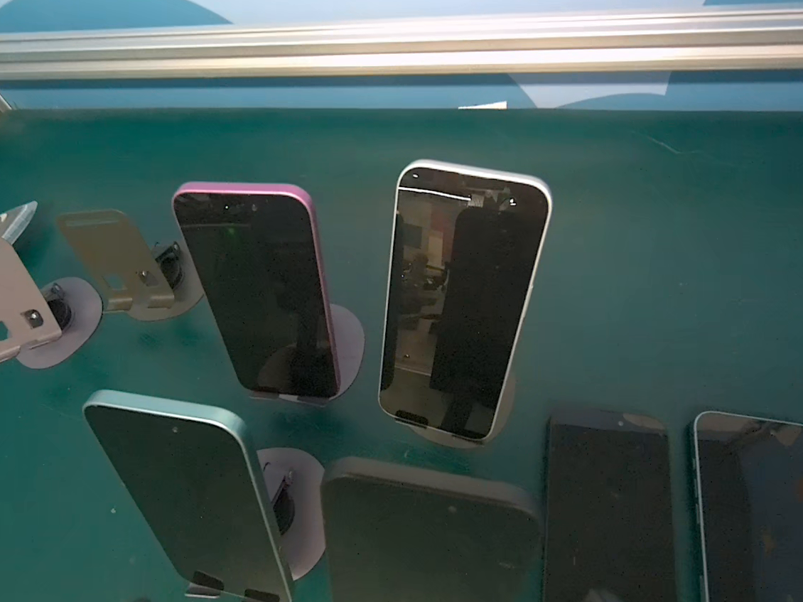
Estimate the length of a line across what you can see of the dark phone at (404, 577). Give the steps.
Actual size ≈ 7.0 cm
Edge pixels: (328, 564), (515, 598)
Apparent size = √((515 - 328)² + (598 - 564)²) = 190 px
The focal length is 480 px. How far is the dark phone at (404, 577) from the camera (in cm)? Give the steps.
Distance = focal length × actual size / apparent size = 480 × 7.0 / 190 = 17.7 cm
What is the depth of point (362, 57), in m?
0.43
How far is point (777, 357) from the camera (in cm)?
32.4
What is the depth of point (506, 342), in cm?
24.8
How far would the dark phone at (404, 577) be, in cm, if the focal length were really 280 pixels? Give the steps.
Distance = focal length × actual size / apparent size = 280 × 7.0 / 190 = 10.3 cm
